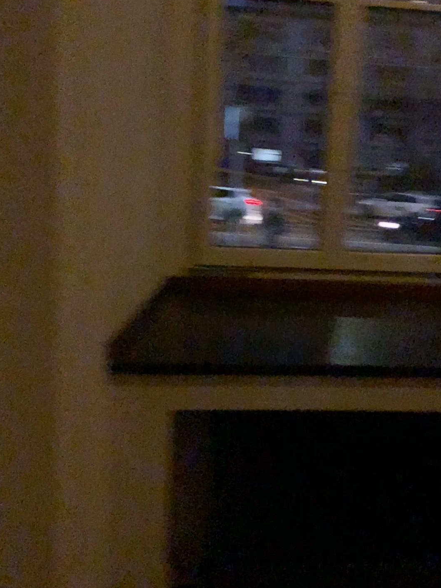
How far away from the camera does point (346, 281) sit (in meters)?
2.71

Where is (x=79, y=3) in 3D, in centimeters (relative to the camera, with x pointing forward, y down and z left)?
(135, -59, 29)

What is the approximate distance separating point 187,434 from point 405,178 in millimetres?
1426

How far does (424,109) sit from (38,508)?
83.3 inches

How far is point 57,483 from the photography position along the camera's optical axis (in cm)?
146

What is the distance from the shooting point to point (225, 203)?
264 cm

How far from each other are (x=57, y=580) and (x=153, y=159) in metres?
1.49

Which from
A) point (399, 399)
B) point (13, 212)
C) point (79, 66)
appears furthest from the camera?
point (399, 399)

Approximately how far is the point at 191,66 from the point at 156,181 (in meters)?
0.46

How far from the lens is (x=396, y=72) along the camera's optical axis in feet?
8.61

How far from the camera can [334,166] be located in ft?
8.64

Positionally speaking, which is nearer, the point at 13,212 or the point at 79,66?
the point at 13,212

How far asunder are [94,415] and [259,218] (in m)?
1.25

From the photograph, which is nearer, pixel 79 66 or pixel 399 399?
pixel 79 66

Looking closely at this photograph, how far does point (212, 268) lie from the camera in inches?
105

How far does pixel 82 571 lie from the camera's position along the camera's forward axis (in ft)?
5.41

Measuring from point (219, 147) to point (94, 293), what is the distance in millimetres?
1154

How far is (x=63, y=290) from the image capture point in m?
1.40

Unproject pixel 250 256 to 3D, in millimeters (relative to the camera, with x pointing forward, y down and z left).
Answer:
(2674, -152, -120)

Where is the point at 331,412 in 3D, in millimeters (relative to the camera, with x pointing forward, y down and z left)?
(1907, 342, -321)

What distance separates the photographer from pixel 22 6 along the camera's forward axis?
114 centimetres

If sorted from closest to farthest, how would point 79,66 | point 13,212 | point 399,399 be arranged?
point 13,212, point 79,66, point 399,399
